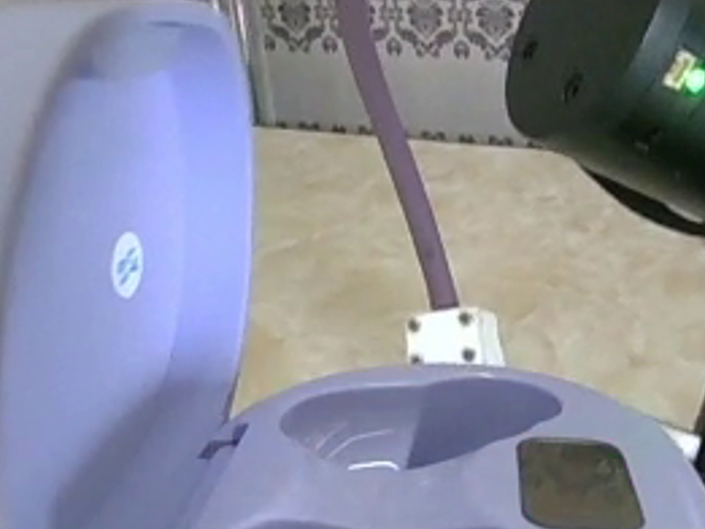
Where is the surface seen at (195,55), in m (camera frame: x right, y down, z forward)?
(-0.014, -0.018, 0.093)

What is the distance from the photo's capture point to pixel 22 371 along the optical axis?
0.07m

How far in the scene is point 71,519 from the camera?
76 mm

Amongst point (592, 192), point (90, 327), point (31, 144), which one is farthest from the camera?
point (592, 192)

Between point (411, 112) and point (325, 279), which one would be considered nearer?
point (325, 279)

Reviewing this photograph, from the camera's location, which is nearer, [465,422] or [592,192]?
[465,422]

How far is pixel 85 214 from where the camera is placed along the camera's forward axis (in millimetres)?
81

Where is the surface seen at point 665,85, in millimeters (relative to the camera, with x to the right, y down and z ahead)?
(58, -33, 190)

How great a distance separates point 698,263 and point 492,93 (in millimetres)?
320

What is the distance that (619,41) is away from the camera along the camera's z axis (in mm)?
193

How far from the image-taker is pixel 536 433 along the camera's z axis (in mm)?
85

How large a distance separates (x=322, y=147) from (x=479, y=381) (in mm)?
724

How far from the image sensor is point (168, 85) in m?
0.09

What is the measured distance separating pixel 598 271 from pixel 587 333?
2.54 inches

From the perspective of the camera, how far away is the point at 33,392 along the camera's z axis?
7.3cm

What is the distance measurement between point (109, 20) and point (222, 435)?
0.117 feet

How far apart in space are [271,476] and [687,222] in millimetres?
167

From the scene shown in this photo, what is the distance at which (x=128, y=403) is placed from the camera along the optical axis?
88 millimetres

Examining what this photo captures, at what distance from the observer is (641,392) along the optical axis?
1.564 feet

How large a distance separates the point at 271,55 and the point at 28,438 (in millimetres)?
904

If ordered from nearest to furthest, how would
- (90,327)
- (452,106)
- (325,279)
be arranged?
(90,327) < (325,279) < (452,106)

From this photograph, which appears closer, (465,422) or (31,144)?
(31,144)

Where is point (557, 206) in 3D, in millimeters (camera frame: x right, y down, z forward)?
(131, -37, 664)
